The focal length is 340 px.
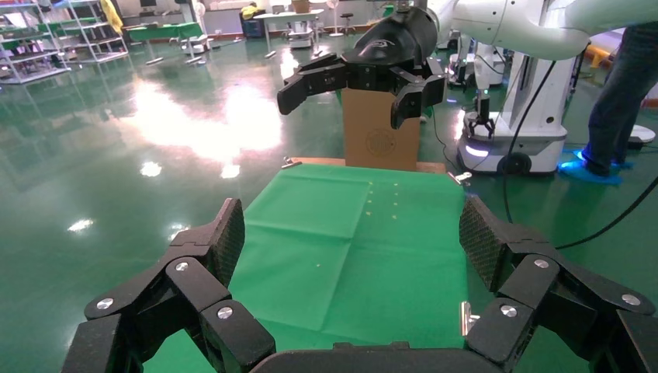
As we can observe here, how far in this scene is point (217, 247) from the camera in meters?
0.12

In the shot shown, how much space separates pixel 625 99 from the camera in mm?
1688

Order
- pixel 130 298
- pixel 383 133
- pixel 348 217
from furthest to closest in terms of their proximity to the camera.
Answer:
pixel 383 133 > pixel 348 217 > pixel 130 298

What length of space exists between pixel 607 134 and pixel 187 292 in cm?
234.4

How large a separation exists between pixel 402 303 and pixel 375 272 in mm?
94

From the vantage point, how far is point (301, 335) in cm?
61.4

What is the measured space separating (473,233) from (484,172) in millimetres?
2081

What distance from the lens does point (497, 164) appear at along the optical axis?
195.6 cm

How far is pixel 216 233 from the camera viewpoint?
127 millimetres

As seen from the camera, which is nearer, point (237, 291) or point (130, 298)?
point (130, 298)

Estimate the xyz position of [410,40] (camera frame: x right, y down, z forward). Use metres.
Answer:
(0.082, -0.152, 0.342)

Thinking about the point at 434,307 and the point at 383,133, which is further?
the point at 383,133

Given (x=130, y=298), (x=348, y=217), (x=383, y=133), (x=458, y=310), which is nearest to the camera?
(x=130, y=298)

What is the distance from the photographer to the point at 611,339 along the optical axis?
0.288 ft

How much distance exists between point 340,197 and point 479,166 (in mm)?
1357

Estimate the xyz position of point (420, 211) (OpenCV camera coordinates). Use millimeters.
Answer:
(241, 56, 901)

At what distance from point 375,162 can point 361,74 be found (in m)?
1.43

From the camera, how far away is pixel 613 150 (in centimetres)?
186.7

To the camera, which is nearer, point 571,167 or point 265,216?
point 265,216

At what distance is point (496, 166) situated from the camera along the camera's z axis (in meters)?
1.97

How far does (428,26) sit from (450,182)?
0.71 metres

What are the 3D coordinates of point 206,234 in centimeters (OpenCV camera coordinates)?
(-4.6, 1.6, 12.7)

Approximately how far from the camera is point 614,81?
1689 mm
